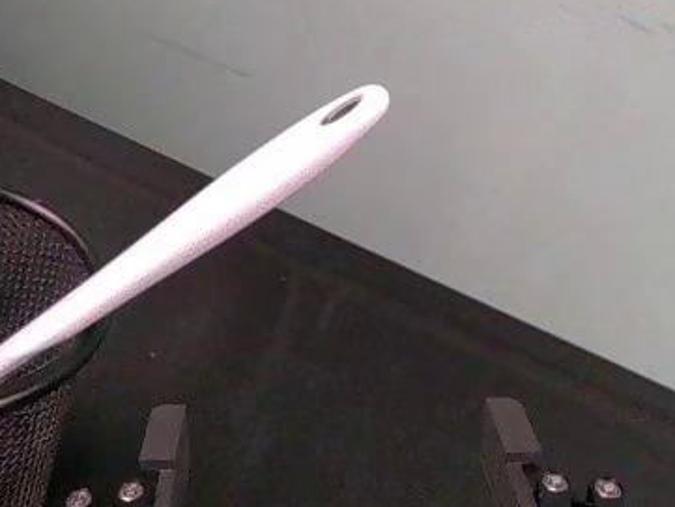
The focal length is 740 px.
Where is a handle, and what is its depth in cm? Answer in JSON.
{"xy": [288, 161], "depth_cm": 16.4}
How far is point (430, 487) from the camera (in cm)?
30.6
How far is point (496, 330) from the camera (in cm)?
40.4
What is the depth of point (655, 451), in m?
0.36
